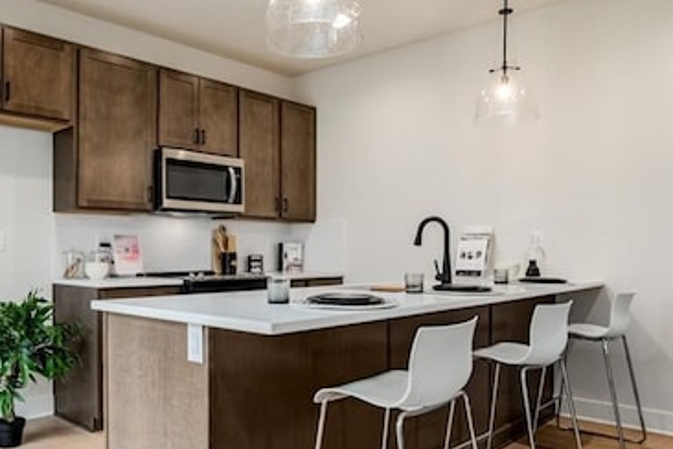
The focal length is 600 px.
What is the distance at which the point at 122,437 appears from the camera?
199 centimetres

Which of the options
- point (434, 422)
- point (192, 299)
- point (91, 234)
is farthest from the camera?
point (91, 234)

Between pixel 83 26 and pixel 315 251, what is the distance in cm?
259

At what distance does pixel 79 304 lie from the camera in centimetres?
342

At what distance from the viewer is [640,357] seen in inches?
149

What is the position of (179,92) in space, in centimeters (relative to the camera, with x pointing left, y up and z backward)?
(112, 93, -417)

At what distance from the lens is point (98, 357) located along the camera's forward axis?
3.22 metres

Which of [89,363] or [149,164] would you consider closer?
[89,363]

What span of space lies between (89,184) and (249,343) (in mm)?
2237

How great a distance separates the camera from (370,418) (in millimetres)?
2387

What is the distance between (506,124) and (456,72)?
0.57 meters

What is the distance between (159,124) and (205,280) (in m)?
1.12

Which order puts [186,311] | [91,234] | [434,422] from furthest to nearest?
[91,234], [434,422], [186,311]

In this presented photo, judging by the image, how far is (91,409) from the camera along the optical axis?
3.29 meters

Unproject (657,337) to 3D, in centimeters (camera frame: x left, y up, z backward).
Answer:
(-185, -67, -372)

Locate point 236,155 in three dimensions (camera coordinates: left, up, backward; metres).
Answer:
(0.78, 0.53, -4.56)

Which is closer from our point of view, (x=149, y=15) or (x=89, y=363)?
(x=89, y=363)

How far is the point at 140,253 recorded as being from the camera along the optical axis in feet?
13.7

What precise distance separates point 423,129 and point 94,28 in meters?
2.47

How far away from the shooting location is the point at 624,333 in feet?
11.8

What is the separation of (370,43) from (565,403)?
2.90m

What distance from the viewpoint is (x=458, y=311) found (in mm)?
2978

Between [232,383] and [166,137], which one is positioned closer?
[232,383]
